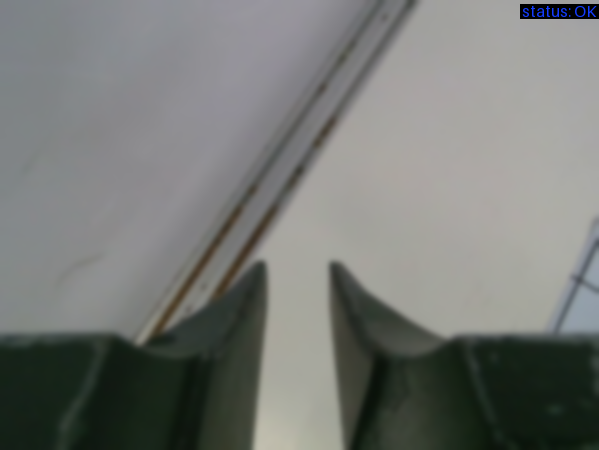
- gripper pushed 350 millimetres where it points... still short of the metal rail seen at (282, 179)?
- no
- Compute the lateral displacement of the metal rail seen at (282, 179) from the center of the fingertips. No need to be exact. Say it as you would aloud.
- left: nineteen millimetres
